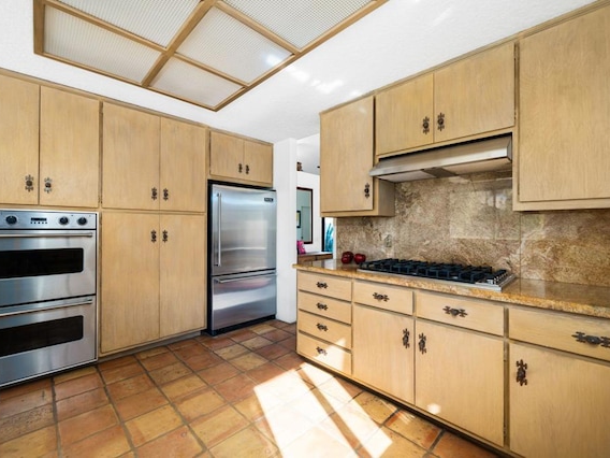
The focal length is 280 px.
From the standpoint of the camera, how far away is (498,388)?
1.48 meters

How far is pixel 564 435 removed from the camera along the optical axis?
1.30 metres

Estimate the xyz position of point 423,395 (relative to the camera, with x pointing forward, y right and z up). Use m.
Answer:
(1.78, 0.76, -1.06)

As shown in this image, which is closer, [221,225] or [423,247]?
[423,247]

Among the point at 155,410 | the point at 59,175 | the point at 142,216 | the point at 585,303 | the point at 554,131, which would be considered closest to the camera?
the point at 585,303

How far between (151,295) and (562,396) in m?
3.19

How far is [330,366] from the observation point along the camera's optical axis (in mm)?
2384

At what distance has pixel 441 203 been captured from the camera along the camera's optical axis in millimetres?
2317

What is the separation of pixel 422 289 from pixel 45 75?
3.27 meters

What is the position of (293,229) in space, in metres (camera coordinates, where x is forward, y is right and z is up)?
(3.77, -0.15, -0.01)

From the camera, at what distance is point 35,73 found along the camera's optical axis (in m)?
2.25

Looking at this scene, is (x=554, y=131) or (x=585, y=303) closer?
(x=585, y=303)

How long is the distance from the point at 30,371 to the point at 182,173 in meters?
2.08

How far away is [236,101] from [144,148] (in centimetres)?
105

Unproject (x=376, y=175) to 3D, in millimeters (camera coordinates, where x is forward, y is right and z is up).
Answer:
(2312, 594, 440)

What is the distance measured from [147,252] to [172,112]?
4.82ft

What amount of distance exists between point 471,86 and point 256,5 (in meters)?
1.45

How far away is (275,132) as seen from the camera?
3.51 m

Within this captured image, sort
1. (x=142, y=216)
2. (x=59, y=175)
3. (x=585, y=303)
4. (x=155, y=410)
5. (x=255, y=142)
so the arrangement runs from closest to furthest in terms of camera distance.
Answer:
(x=585, y=303)
(x=155, y=410)
(x=59, y=175)
(x=142, y=216)
(x=255, y=142)

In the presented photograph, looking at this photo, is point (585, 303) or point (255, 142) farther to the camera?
point (255, 142)

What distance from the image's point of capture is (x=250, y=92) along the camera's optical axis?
2.53 metres

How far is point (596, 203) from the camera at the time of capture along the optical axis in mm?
1454

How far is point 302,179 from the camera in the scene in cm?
672
